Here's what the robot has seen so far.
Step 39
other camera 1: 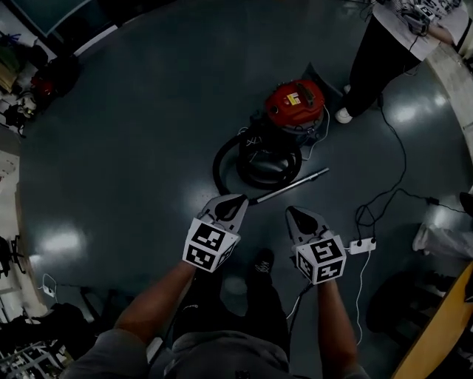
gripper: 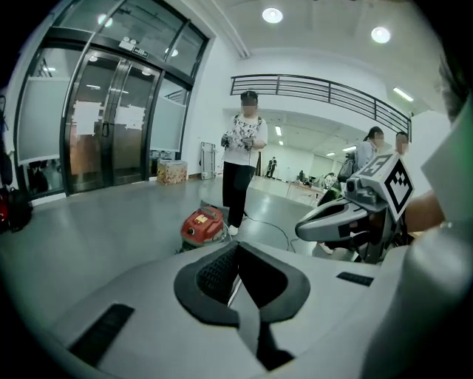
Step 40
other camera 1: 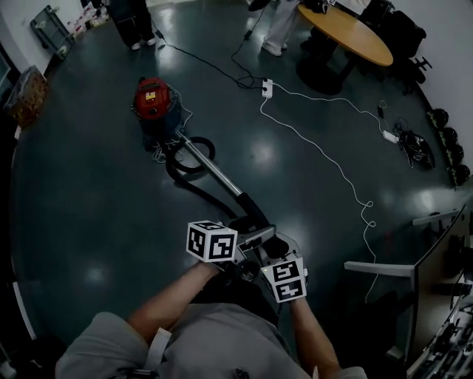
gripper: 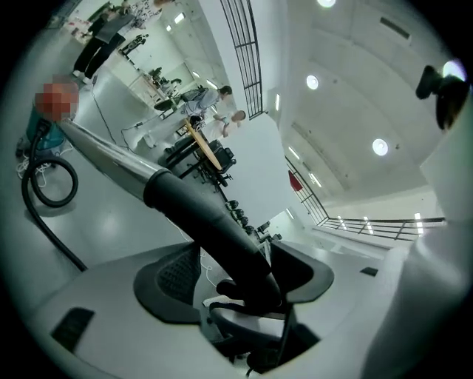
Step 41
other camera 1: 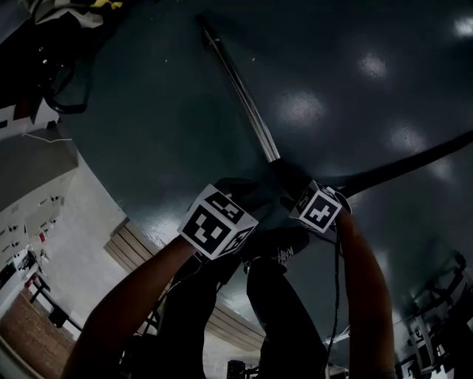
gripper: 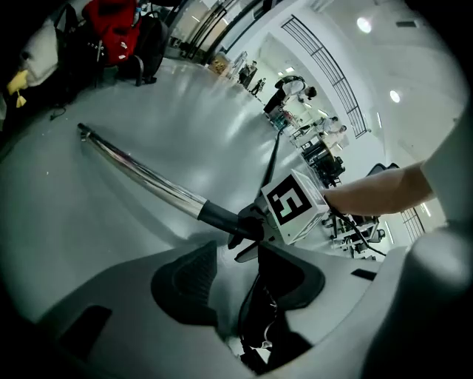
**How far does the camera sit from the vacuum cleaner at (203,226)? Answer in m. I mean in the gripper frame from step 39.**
0.63 metres

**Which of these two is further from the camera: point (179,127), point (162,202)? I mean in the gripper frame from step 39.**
Point (179,127)

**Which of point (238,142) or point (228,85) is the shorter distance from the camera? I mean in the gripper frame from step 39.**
Point (238,142)

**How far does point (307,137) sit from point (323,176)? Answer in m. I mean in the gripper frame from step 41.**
2.33 metres

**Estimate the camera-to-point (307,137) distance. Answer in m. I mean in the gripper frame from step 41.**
2.99 metres

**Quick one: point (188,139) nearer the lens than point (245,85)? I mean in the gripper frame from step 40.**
Yes

